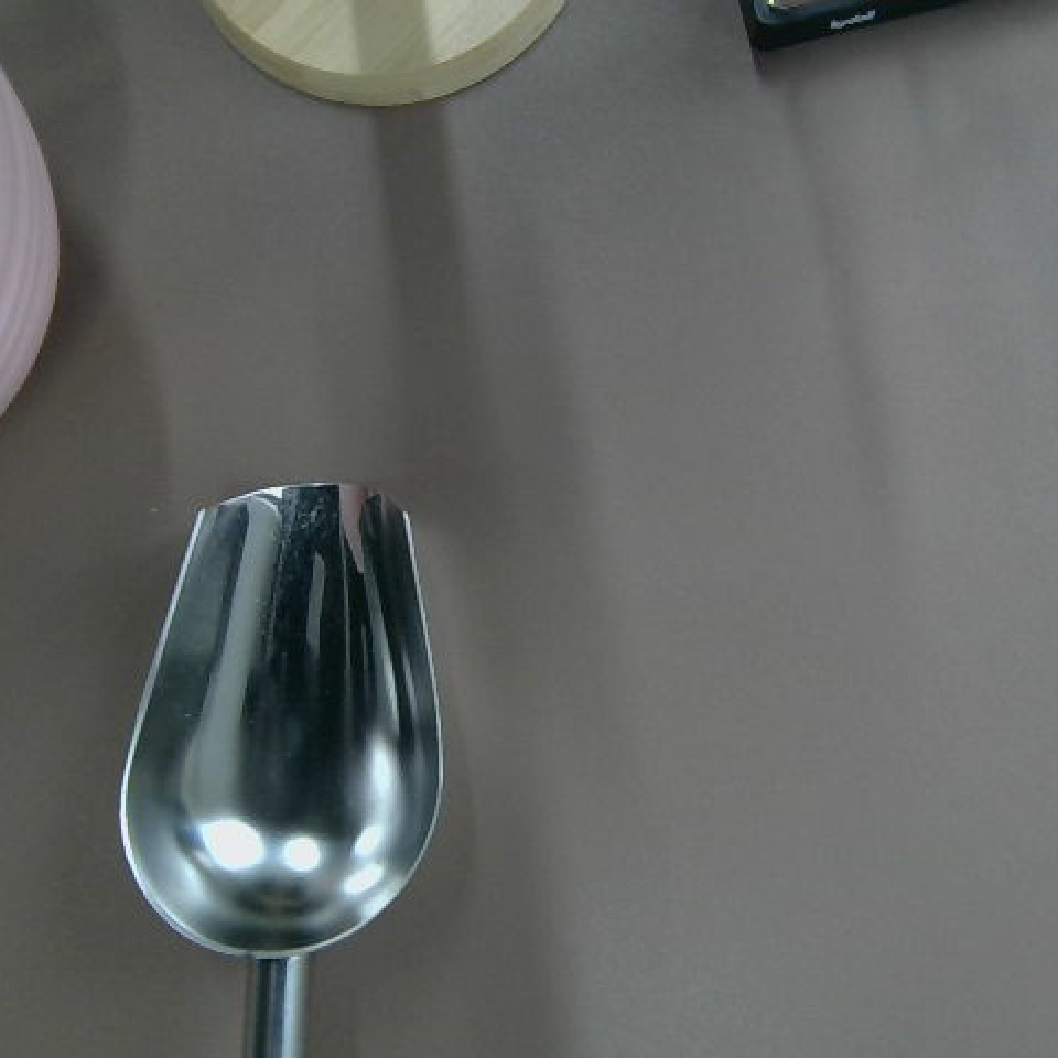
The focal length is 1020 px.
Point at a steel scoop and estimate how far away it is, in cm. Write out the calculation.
Location: (283, 776)
Endpoints: (239, 954), (356, 488)
Apparent size = √((356 − 239)² + (954 − 488)²) = 480 px
Actual size ≈ 14.5 cm
Distance = focal length × actual size / apparent size = 1020 × 14.5 / 480 = 30.8 cm
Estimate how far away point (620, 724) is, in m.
0.339
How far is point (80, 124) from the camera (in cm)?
36.3
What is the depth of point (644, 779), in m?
0.337
